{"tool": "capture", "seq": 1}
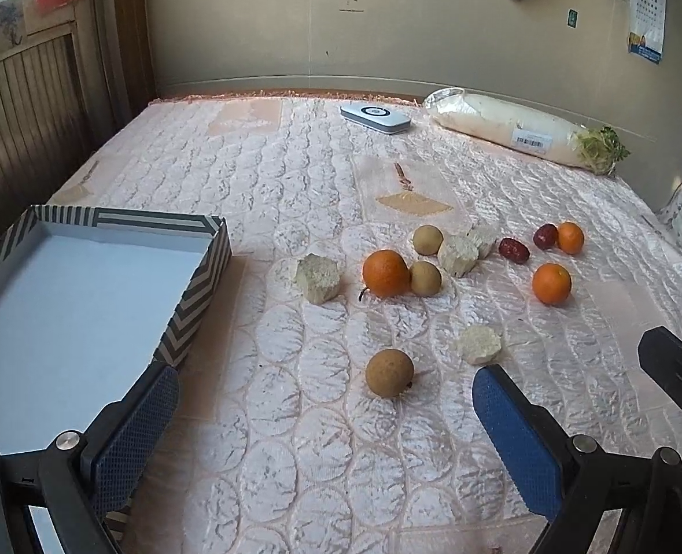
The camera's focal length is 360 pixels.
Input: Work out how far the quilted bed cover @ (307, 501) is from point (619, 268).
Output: 359 mm
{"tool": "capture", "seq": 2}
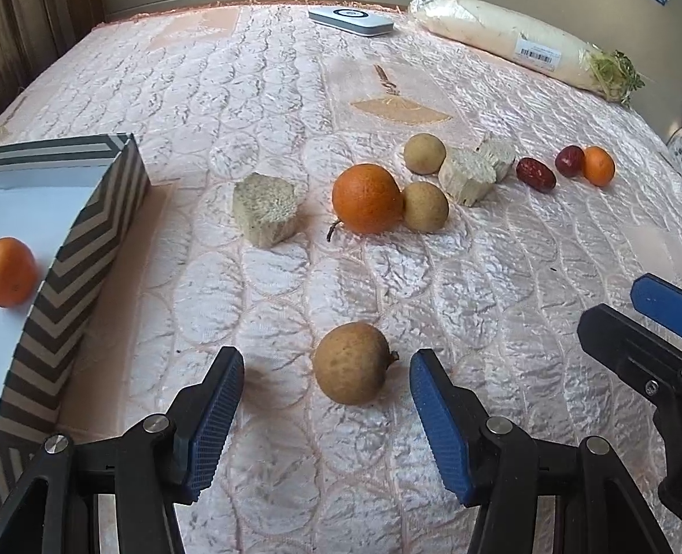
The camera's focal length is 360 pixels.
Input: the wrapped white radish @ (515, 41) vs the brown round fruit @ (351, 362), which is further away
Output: The wrapped white radish
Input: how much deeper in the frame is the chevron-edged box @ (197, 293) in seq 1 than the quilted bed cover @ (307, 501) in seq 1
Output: 55 mm
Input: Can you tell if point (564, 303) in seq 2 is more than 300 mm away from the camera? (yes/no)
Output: No
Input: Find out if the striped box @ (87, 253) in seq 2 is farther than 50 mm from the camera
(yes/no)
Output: Yes
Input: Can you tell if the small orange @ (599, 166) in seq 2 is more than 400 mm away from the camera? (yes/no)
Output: No
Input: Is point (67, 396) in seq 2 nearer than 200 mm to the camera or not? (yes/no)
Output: Yes
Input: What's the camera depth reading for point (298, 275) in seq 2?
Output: 151 mm
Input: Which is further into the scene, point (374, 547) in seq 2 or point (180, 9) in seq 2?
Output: Point (180, 9) in seq 2
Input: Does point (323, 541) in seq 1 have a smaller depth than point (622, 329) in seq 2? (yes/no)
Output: No
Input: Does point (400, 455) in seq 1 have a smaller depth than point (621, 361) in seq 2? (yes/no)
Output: No
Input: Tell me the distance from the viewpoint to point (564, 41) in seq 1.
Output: 623 mm
